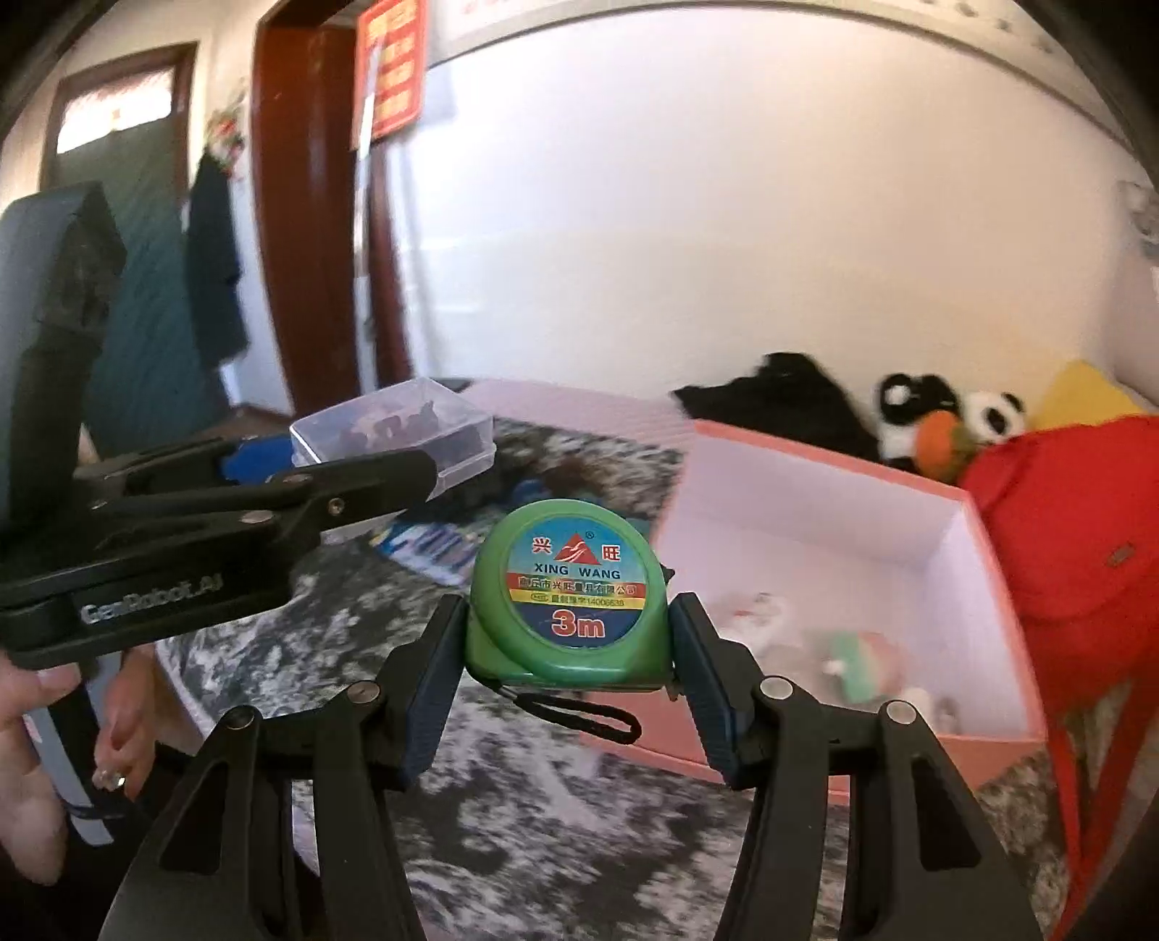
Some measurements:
How far should the jaws open to grab the green tape measure?
[A] 7.1 centimeters
[B] 4.7 centimeters
[C] 3.1 centimeters
[B]
Do you think the bed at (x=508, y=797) or the green tape measure is closer to the camera?
[A] the green tape measure
[B] the bed
[A]
